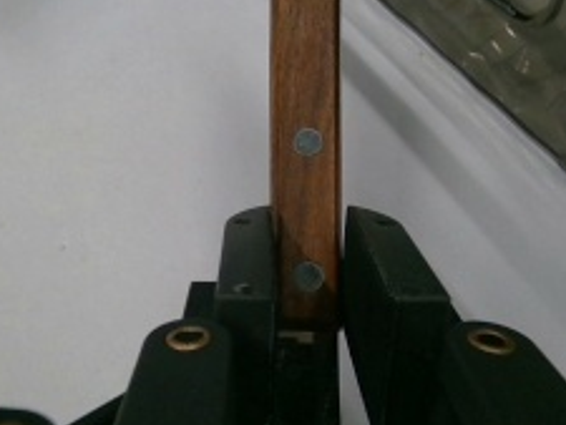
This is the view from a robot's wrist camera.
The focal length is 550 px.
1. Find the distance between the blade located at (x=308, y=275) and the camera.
87 mm
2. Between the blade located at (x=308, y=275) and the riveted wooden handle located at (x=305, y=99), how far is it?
31 mm
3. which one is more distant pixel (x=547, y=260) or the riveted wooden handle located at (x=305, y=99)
Pixel (x=547, y=260)
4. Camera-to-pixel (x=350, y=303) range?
87 mm
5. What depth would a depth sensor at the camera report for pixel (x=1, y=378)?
133 mm
